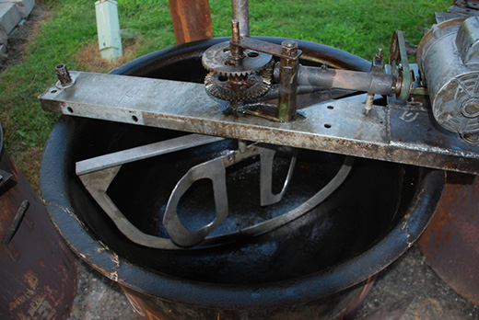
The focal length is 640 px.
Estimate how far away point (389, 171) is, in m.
1.577
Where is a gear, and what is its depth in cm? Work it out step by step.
Pixel: (229, 69)
Edge pixels: (202, 59), (267, 63)
Span in the image = √((267 − 202)² + (63 − 59)²) = 65 px
True span ≈ 13.1 cm
Depth = focal length × true span ÷ span in the image = 640 × 13.1 ÷ 65 = 129.0 cm
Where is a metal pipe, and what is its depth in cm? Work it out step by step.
Pixel: (345, 80)
Edge pixels: (274, 73), (393, 85)
Span in the image = √((393 − 274)² + (85 − 73)²) = 120 px
True span ≈ 23.6 cm
Depth = focal length × true span ÷ span in the image = 640 × 23.6 ÷ 120 = 125.9 cm
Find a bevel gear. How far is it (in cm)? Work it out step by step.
Pixel: (237, 73)
Edge pixels: (204, 67), (271, 78)
Span in the image = √((271 − 204)² + (78 − 67)²) = 68 px
True span ≈ 13.7 cm
Depth = focal length × true span ÷ span in the image = 640 × 13.7 ÷ 68 = 128.9 cm
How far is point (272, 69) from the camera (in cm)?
131.3
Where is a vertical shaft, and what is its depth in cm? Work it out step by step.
Pixel: (287, 82)
Edge pixels: (286, 121), (289, 40)
Span in the image = √((289 − 286)² + (121 − 40)²) = 81 px
True span ≈ 15.9 cm
Depth = focal length × true span ÷ span in the image = 640 × 15.9 ÷ 81 = 125.6 cm
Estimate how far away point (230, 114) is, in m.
1.345
